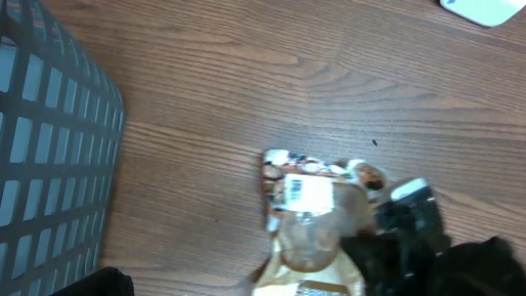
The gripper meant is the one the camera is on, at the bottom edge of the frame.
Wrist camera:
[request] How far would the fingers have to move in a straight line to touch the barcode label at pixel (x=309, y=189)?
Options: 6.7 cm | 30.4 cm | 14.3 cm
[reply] 30.4 cm
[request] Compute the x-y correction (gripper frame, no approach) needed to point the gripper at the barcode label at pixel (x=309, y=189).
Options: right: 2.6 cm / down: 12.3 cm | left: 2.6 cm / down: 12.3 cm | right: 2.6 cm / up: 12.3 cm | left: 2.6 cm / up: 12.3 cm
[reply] right: 2.6 cm / down: 12.3 cm
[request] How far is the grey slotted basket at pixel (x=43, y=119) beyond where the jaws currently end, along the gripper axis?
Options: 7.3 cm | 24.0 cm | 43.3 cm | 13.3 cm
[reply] 13.3 cm
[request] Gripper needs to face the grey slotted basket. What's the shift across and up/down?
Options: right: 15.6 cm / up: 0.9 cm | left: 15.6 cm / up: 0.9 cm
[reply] left: 15.6 cm / up: 0.9 cm
